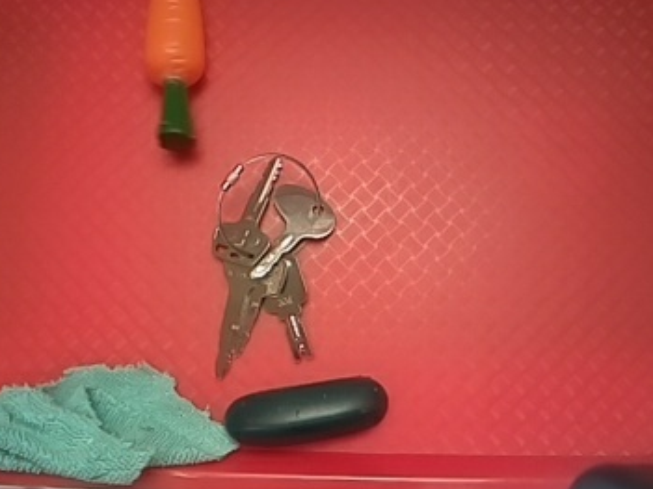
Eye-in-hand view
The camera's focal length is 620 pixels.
does the camera sit more than 49cm from the point at (x=75, y=34)
Answer in JSON.
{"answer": false}
How far is the point at (x=428, y=77) from where the picture was taken? Report lengths in cm. Roughly is fine. Answer in JSON.
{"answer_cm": 31}
Let me know the depth of the point at (x=69, y=224). Report lengths in cm. Roughly is fine. Answer in JSON.
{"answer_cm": 30}
Depth to the point at (x=226, y=106), please. Report lengths in cm. Roughly is fine. Answer in JSON.
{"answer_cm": 31}
What's the depth of the point at (x=177, y=348) in this frame? Report lengths in cm. Roughly is fine. Answer in JSON.
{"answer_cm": 29}
